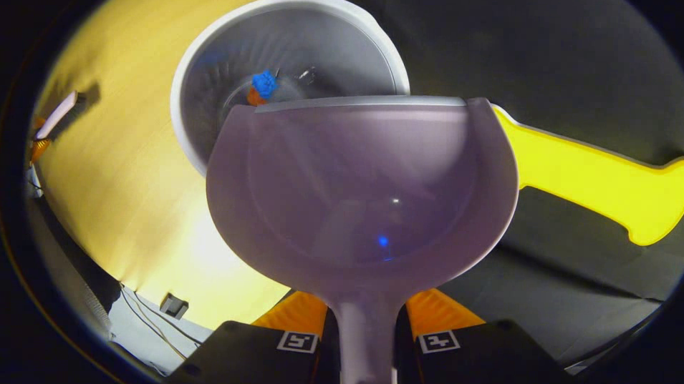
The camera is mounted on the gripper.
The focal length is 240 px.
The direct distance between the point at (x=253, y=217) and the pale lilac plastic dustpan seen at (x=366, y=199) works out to 85 mm.
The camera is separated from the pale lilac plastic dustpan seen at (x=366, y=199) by 170 mm.
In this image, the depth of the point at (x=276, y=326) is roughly 85 mm.
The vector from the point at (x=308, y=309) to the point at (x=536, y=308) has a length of 600 mm.
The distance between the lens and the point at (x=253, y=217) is 158 mm.
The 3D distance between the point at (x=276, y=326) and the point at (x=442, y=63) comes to 296 mm.
